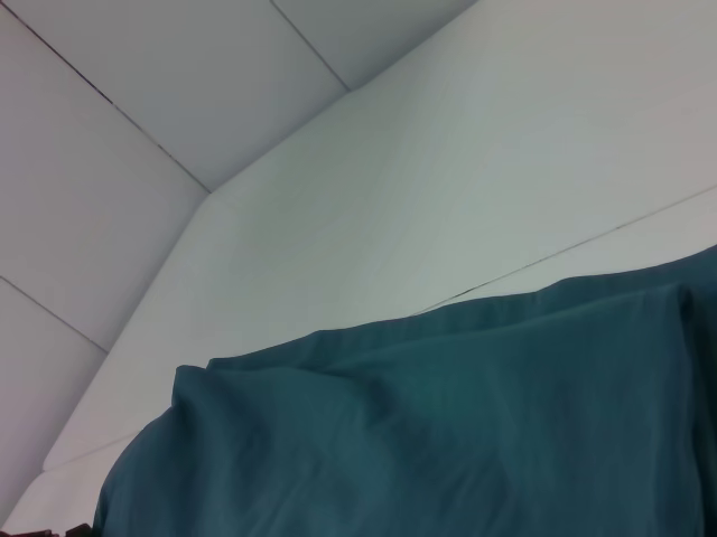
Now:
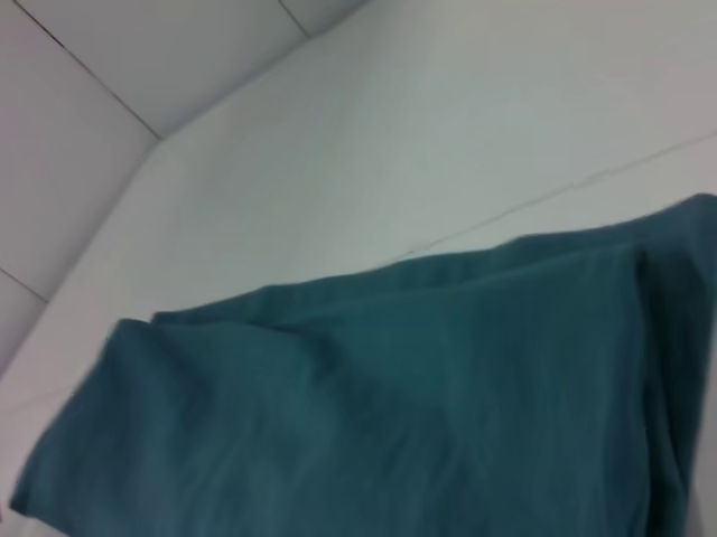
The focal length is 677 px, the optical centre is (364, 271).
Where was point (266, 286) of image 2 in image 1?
[317, 332]
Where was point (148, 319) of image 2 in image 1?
[205, 365]
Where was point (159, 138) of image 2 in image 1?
[208, 191]
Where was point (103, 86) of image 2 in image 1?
[156, 144]
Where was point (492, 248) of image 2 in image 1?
[537, 291]
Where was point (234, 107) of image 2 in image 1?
[279, 159]
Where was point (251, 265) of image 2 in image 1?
[302, 312]
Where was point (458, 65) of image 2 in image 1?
[496, 112]
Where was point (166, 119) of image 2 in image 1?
[215, 172]
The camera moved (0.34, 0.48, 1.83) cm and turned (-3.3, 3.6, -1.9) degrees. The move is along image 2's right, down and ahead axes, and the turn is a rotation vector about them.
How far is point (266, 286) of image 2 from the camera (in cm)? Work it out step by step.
Match in image 1: (317, 332)
Lens distortion: small
Without the rotation = (317, 332) rotated by (3.3, -3.6, 1.9) degrees = (273, 291)
Parallax in x = 273 - 266 = 7 px, too small to triangulate
Depth ~ 58.1 cm
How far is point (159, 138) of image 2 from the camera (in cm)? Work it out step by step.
Match in image 1: (208, 191)
Lens distortion: small
Without the rotation = (208, 191) rotated by (3.3, -3.6, 1.9) degrees = (164, 143)
Parallax in x = 164 - 159 = 5 px, too small to triangulate
Depth ~ 124.4 cm
